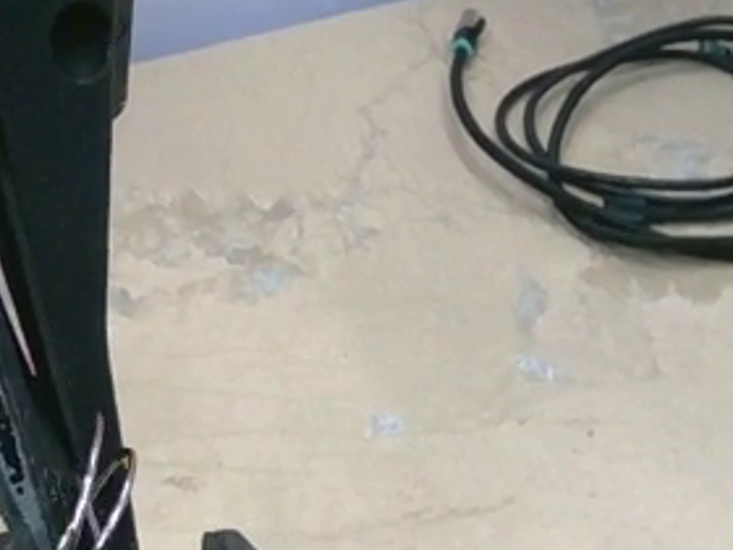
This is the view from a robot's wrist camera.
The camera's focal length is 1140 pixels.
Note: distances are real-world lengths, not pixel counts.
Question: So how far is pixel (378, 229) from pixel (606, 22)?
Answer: Approximately 0.22 m.

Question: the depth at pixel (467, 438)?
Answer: Looks like 0.48 m.

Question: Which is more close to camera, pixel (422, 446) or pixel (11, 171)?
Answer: Pretty sure it's pixel (11, 171).

